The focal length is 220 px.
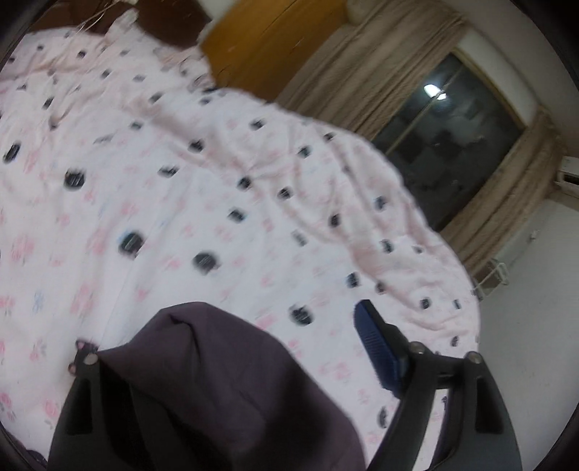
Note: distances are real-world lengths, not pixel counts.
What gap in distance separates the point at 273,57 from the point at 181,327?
158.2 cm

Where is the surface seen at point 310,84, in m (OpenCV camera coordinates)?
(0.209, -1.240, 1.413)

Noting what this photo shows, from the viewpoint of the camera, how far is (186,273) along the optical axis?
0.668 feet

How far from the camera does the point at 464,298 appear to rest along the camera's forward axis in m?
0.477

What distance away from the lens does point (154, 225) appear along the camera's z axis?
0.217m

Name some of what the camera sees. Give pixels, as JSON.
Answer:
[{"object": "dark window", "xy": [445, 123]}]

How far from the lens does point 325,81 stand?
136.2 centimetres

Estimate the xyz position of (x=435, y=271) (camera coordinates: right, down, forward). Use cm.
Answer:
(39.7, 7.6, 48.1)

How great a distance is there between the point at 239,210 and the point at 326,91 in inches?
61.76

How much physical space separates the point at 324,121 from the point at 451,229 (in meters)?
1.343

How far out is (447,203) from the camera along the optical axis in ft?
4.775

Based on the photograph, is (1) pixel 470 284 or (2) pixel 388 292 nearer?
(2) pixel 388 292

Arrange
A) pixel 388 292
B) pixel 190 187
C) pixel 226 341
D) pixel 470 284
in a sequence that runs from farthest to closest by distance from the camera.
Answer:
pixel 470 284 → pixel 388 292 → pixel 190 187 → pixel 226 341

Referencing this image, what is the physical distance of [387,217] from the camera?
0.477 m

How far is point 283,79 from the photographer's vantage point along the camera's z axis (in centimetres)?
139.3

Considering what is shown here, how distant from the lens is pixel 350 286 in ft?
1.216

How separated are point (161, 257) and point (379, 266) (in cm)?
41.0

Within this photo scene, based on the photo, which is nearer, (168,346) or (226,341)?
(168,346)
